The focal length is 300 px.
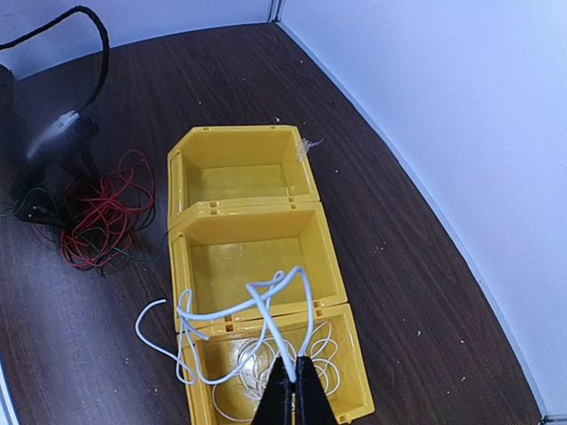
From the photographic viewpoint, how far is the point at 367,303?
380mm

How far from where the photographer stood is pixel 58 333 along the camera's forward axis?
270 millimetres

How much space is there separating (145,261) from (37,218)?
6.02 inches

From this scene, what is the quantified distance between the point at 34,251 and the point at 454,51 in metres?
0.680

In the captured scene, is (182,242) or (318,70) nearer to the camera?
(182,242)

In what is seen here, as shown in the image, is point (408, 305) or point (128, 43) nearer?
point (408, 305)

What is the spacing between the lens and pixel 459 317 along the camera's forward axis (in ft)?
1.300

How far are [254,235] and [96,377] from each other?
26.6cm

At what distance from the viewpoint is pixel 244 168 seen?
440 mm

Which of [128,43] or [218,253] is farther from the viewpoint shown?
[128,43]

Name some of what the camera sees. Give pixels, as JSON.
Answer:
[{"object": "white cable", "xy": [283, 302]}]

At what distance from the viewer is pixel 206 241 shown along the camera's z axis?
35.5cm

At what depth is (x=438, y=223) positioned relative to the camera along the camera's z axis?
0.475 meters

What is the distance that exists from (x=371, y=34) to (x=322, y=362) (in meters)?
0.565

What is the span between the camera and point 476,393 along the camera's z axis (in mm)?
337

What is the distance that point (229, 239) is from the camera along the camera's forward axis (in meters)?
0.364

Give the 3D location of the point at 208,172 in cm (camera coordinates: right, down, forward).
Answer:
(-11.5, -5.5, 42.3)

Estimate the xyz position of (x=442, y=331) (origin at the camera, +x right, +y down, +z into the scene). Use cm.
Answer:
(22.8, 17.9, 38.0)
